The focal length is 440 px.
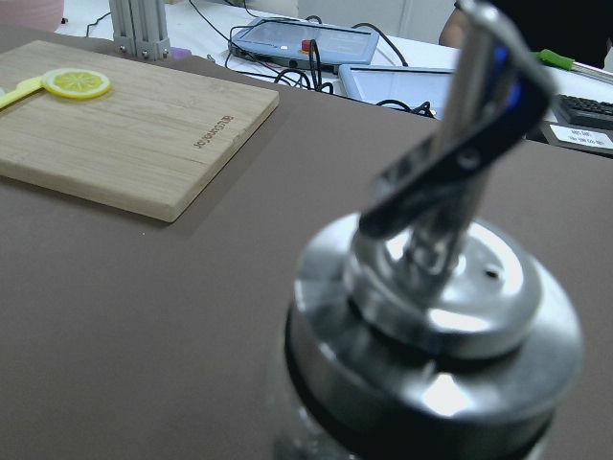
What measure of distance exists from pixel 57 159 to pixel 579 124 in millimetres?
802

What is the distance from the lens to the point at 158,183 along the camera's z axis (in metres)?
0.35

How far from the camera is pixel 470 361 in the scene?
2.74 inches

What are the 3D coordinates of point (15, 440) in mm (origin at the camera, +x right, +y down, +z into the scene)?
(-138, 100, 208)

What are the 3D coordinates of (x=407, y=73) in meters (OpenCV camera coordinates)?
(0.190, -0.296, 0.844)

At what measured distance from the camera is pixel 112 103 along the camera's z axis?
446 mm

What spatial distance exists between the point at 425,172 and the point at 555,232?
0.36m

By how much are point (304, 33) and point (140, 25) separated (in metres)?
0.51

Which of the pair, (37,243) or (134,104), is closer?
(37,243)

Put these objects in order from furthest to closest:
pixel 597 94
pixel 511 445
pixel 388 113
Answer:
pixel 597 94 > pixel 388 113 > pixel 511 445

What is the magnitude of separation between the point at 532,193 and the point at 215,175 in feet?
0.97

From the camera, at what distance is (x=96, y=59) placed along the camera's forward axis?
0.53 m

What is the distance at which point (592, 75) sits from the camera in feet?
3.34

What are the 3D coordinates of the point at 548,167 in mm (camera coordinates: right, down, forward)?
(250, -64, 459)

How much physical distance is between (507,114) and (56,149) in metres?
0.40

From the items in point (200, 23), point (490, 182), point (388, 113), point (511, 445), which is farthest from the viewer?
point (200, 23)

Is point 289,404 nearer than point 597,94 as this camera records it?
Yes

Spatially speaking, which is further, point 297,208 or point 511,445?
point 297,208

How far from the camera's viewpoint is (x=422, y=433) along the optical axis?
0.07 meters

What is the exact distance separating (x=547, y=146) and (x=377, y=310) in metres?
0.51

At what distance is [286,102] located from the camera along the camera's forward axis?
523 millimetres

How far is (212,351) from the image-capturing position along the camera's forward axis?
255 mm

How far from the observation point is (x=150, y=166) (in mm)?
366
